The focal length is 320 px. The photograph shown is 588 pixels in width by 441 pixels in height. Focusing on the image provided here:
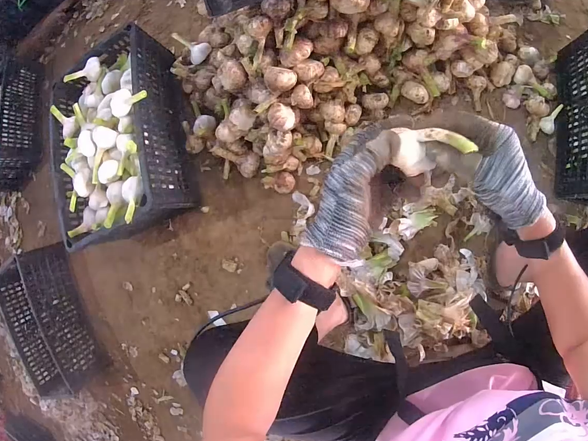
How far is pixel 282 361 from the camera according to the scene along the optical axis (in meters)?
0.28

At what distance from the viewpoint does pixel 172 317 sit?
32.60 inches

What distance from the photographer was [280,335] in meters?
0.28

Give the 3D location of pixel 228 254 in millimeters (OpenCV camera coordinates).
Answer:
(-164, 83, 787)

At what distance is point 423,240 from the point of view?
2.278 feet

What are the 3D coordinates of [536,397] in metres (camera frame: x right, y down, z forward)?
(0.209, 0.161, 0.192)

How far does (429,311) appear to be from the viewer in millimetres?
628

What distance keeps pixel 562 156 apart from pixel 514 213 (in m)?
0.60

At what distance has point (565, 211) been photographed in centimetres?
59.3

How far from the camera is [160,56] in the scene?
0.73m

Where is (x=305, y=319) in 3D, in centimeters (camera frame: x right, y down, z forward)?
(0.9, 9.1, 29.0)

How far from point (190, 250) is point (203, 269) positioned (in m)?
0.06

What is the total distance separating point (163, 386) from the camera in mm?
885

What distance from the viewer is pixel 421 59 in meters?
0.57
